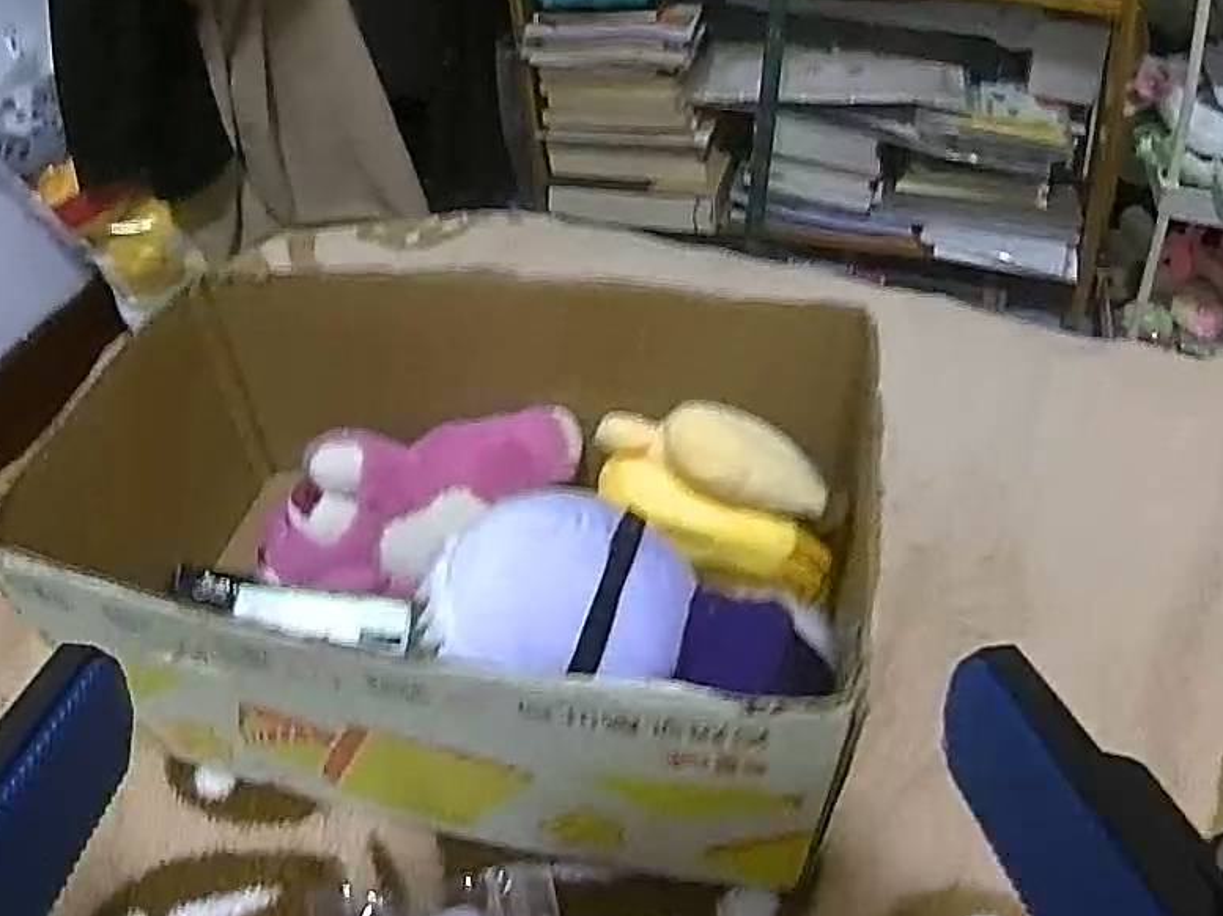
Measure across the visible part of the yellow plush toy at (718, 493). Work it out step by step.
Real span ≈ 6.4 cm
Opposite edges: (602, 470), (823, 515)
Span in the image = √((823 - 602)² + (515 - 470)²) = 226 px
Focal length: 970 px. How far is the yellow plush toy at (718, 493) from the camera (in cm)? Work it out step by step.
Depth = focal length · real span / span in the image = 970 · 6.4 / 226 = 27.5 cm
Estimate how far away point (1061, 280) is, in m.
1.009
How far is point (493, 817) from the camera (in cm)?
25.7
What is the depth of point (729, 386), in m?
0.312
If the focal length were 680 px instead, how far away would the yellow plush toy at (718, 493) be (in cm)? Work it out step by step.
Depth = focal length · real span / span in the image = 680 · 6.4 / 226 = 19.3 cm
